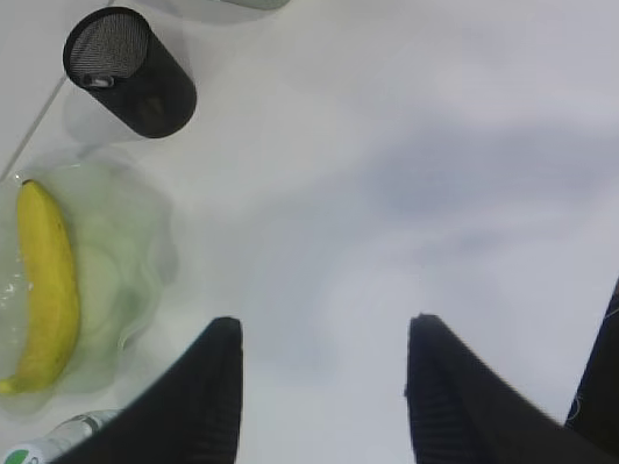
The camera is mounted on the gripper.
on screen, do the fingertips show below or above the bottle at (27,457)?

Above.

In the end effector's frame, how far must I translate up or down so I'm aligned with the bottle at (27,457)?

Down: 17.7 centimetres.

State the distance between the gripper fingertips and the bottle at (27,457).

28.5 centimetres.

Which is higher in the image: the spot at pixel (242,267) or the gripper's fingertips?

The spot at pixel (242,267).

